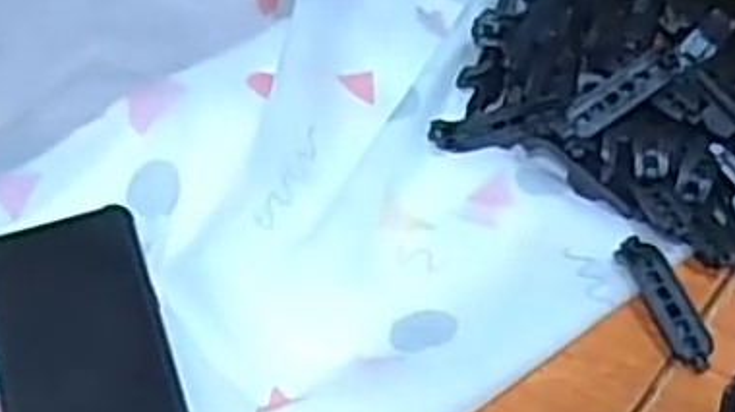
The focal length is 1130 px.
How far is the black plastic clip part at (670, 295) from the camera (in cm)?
52.1
